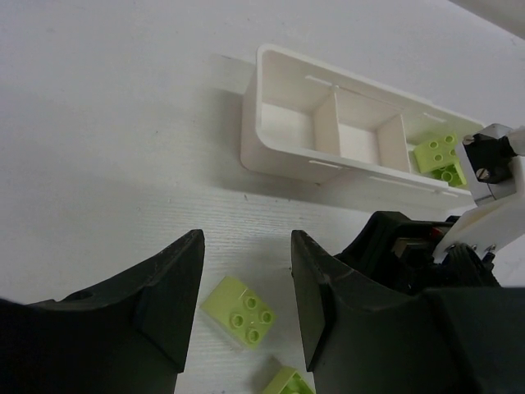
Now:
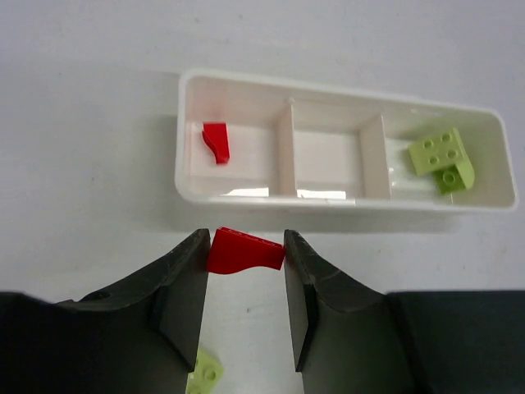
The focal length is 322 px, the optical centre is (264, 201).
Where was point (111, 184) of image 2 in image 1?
[174, 139]
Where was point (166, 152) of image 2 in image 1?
[223, 120]
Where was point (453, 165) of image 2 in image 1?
[452, 164]
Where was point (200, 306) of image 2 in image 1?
on the gripper
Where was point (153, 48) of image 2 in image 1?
[213, 34]
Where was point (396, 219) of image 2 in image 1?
[406, 207]
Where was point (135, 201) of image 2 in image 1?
[195, 157]
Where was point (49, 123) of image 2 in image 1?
[121, 78]
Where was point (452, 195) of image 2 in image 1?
hidden
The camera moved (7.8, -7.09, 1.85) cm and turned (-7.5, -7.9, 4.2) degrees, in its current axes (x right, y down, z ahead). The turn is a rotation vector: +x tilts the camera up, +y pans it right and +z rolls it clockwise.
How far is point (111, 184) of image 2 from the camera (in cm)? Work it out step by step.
Match in image 1: (174, 139)
Lens distortion: small
Without the rotation = (174, 139) rotated by (7.5, 7.9, -4.2) degrees = (212, 102)
Disparity in x = 212 - 111 = 101 px
Pixels from centre = 212 - 264 = -52 px
Depth = (focal length · move right - pixels from centre · move ahead) / disparity = (322 · 7.8 - (-52) · 1.85) / 101 = (2511.6 - (-96.2)) / 101 = 2607.8 / 101 = 25.8 cm
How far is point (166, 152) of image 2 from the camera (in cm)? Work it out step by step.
Match in image 1: (223, 120)
Lens distortion: small
Without the rotation = (223, 120) rotated by (7.5, 7.9, -4.2) degrees = (259, 76)
Disparity in x = 259 - 166 = 93 px
Pixels from centre = 259 - 264 = -5 px
Depth = (focal length · move right - pixels from centre · move ahead) / disparity = (322 · 7.8 - (-5) · 1.85) / 93 = (2511.6 - (-9.25)) / 93 = 2520.85 / 93 = 27.1 cm
